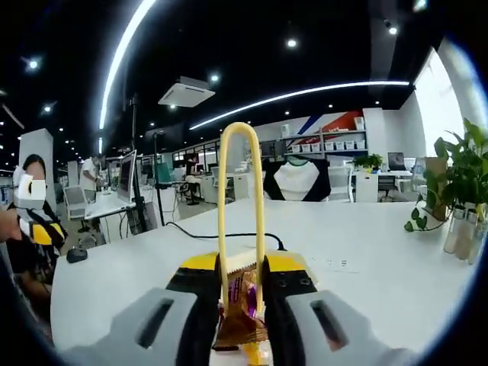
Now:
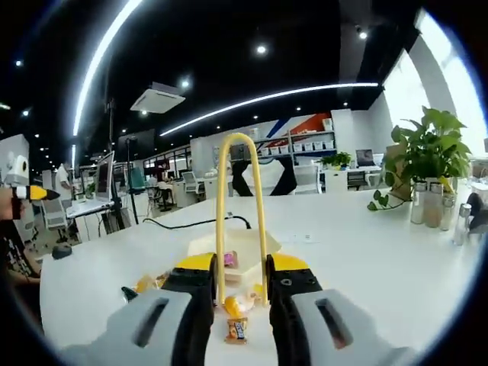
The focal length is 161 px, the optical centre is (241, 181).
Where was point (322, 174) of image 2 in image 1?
[353, 176]
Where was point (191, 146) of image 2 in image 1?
[221, 140]
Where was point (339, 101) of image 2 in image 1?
[371, 99]
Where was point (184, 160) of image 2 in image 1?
[213, 154]
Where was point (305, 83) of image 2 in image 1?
[336, 80]
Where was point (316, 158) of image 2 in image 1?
[347, 158]
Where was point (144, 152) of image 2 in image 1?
[172, 146]
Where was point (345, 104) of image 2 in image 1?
[377, 102]
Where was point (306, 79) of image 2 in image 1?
[337, 76]
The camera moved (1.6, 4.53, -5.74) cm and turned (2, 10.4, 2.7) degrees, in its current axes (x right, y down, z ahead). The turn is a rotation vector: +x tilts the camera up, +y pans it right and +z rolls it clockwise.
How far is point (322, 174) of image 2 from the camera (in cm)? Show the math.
In image 1: (353, 176)
Lens distortion: too large to triangulate
Depth ≈ 256.1 cm
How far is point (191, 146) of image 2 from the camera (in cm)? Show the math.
In image 1: (221, 140)
Lens distortion: small
With the camera's turn undone = (221, 140) rotated by (-2, -10.4, -2.7) degrees = (189, 146)
Parallax in x = 189 − 191 = -2 px, too small to triangulate
Depth ≈ 549.7 cm
